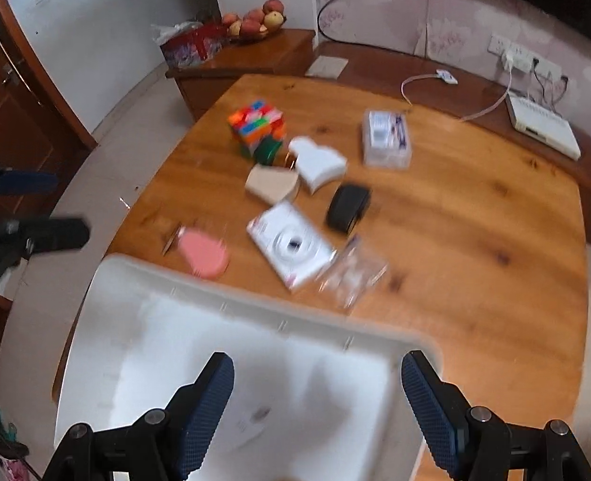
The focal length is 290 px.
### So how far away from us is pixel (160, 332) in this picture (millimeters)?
Around 286 millimetres

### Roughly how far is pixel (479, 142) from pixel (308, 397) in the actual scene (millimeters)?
Around 428 millimetres

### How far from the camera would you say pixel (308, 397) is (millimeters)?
Around 241 millimetres

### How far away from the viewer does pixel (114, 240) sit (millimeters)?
Around 357 millimetres

